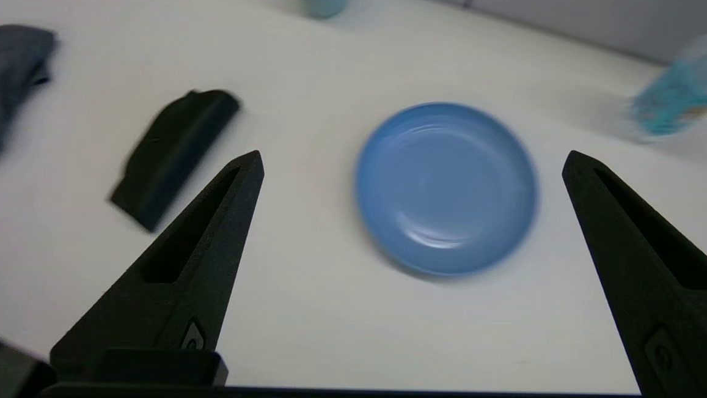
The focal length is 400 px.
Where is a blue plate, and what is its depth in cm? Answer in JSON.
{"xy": [446, 186], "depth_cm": 46.0}
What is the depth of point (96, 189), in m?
0.454
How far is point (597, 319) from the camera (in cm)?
40.6
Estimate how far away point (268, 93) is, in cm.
51.4
